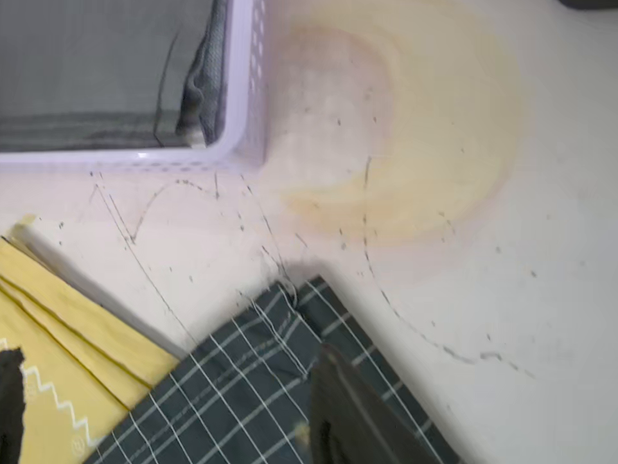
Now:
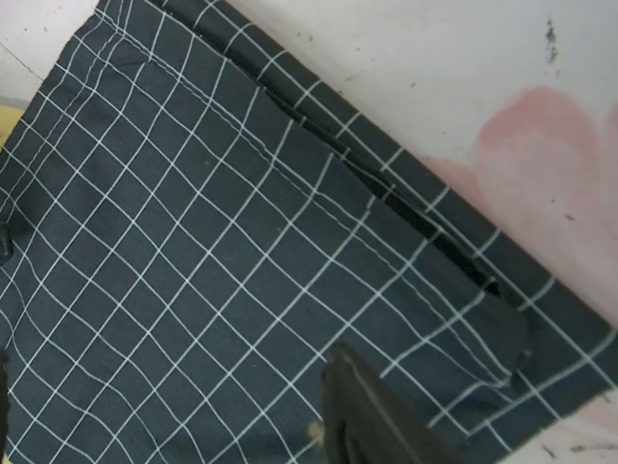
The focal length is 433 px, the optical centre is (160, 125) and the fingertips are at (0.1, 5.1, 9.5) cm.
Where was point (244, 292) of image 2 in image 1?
out of view
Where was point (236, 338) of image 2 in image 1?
out of view
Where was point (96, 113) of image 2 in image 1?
[242, 397]
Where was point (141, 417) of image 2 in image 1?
out of view
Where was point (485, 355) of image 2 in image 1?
out of view
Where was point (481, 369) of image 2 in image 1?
out of view
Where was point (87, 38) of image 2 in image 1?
[246, 330]
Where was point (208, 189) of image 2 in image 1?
out of view
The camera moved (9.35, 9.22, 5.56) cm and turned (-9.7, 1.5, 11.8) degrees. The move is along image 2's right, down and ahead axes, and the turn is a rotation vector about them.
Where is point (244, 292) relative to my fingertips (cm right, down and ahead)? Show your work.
In image 1: out of view, so can't triangulate
Depth by eye ≈ 17.6 cm
Right of the camera ≈ 3.4 cm
Down from the camera ≈ 6.3 cm
From the fingertips = (right, down, depth) - fingertips = (3.4, 6.3, 17.6) - (0.1, 5.1, 9.5) = (3.3, 1.2, 8.1) cm
Between the fingers? no
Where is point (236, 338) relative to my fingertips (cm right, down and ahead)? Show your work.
In image 1: out of view, so can't triangulate
Depth by eye ≈ 17.8 cm
Right of the camera ≈ 3.1 cm
Down from the camera ≈ 8.2 cm
From the fingertips = (right, down, depth) - fingertips = (3.1, 8.2, 17.8) - (0.1, 5.1, 9.5) = (3.0, 3.1, 8.3) cm
Between the fingers? no
